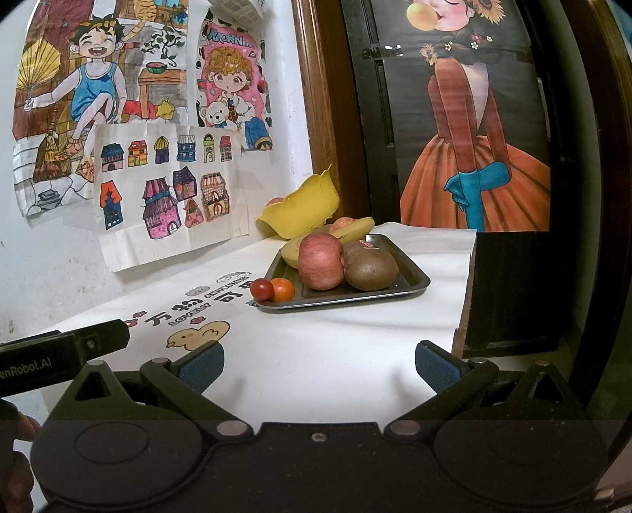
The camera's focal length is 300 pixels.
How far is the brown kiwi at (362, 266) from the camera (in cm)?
36.3
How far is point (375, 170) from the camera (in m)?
0.964
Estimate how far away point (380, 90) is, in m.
0.861
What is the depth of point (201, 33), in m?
0.478
